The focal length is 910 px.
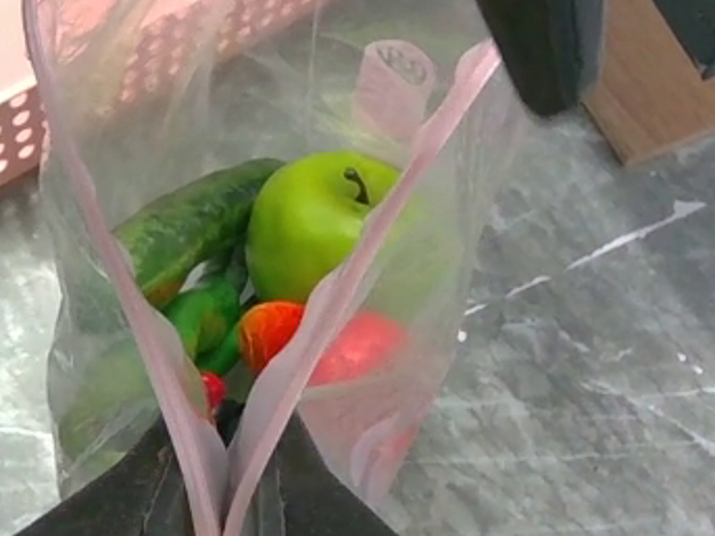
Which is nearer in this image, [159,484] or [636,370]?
[159,484]

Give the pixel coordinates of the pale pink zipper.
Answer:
[130, 282]

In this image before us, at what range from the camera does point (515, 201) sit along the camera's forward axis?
0.508 metres

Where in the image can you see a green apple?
(317, 209)

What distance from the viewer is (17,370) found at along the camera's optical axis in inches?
15.94

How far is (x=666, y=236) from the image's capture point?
522mm

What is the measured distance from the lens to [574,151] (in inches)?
20.92

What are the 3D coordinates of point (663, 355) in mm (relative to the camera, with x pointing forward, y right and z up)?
(490, 159, -46)

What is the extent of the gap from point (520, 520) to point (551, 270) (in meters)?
0.136

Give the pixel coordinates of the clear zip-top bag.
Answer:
(286, 115)

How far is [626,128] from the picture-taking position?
0.534 m

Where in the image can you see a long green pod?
(171, 230)

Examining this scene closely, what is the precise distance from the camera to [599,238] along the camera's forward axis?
1.676 ft

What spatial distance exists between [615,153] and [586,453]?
0.583 feet

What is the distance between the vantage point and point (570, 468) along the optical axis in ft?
1.481

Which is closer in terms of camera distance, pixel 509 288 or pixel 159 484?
pixel 159 484

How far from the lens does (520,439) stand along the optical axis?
45.1 cm

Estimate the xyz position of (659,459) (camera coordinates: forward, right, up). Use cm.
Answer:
(46.5, 15.0, -9.6)

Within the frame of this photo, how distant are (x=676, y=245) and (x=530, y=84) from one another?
0.452 meters
